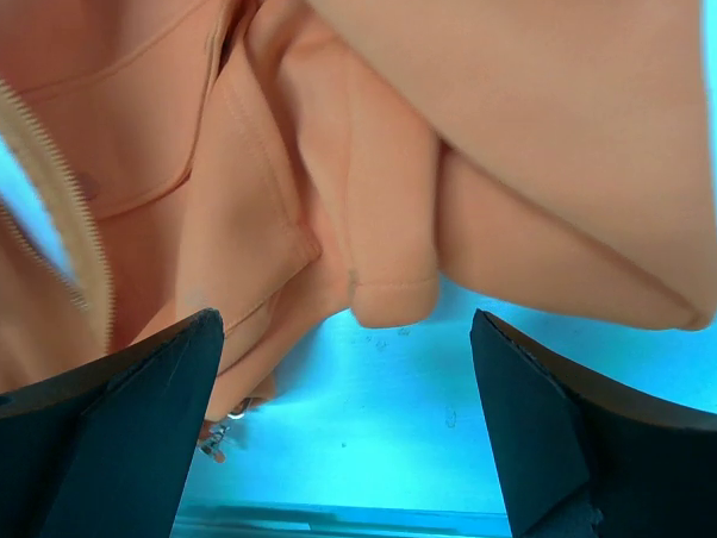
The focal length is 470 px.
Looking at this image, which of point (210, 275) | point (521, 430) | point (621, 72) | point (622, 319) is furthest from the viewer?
point (210, 275)

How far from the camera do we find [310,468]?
0.919ft

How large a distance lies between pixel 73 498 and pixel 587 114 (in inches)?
6.58

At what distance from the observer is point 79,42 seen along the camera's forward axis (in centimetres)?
26.0

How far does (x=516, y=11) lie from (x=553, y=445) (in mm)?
132

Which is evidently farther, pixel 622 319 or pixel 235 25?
pixel 235 25

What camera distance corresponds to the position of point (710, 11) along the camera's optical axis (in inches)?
6.80

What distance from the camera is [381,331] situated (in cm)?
24.8

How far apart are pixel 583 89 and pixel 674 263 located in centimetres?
6.6

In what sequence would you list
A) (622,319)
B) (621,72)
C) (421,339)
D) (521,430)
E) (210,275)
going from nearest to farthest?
1. (521,430)
2. (621,72)
3. (622,319)
4. (210,275)
5. (421,339)

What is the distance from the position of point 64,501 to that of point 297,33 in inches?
8.01

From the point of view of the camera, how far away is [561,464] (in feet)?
0.27

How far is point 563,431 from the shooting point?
82 mm

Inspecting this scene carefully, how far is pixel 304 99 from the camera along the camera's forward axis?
0.685ft

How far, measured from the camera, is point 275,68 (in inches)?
8.44

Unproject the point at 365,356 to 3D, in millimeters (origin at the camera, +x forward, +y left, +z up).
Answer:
(253, -4, -47)

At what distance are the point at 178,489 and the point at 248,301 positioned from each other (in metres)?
0.10

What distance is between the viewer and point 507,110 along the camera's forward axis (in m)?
0.15

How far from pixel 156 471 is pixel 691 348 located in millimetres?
212

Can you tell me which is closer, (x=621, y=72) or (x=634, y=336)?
(x=621, y=72)

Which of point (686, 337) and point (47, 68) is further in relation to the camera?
point (47, 68)

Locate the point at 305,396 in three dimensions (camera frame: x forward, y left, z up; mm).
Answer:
(271, 31, -74)

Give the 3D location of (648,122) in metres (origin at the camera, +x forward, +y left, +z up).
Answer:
(0.149, -0.095, 0.048)
